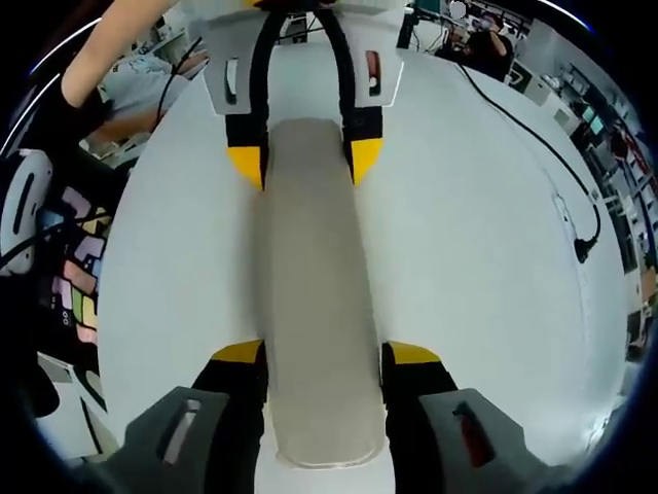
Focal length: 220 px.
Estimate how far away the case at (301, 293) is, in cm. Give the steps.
Actual size ≈ 5.1 cm
Edge pixels: (264, 297), (369, 288)
Size in pixels = √((369 - 264)² + (297 - 288)²) = 105 px
Distance from the camera = focal length × actual size / size in pixels = 220 × 5.1 / 105 = 10.7 cm
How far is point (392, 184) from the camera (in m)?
0.165
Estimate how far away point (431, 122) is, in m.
0.203
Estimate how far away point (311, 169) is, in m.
0.133
